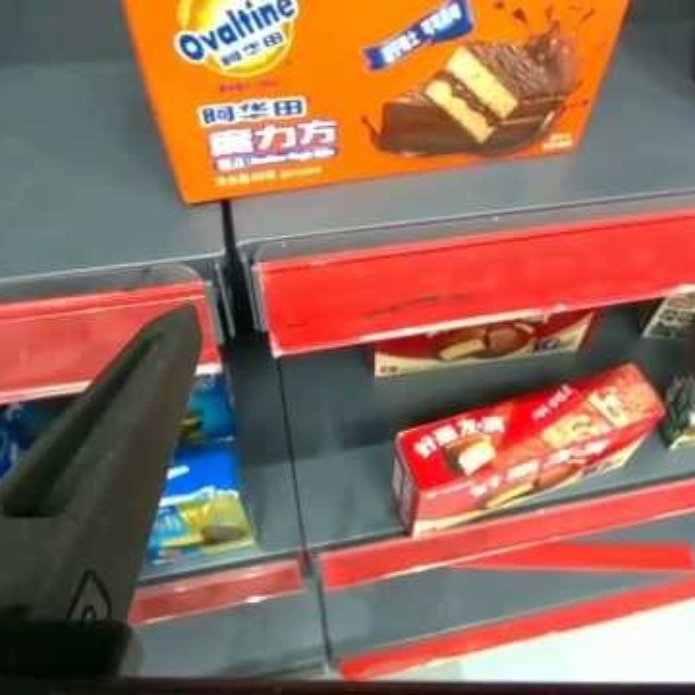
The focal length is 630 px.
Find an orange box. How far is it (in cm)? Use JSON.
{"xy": [313, 93], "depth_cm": 22.9}
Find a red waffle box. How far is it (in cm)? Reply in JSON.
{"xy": [497, 454], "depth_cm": 53.4}
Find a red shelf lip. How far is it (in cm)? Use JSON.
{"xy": [348, 298], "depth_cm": 26.0}
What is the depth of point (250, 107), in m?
0.23
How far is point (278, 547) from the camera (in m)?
0.57
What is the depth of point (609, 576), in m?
0.95
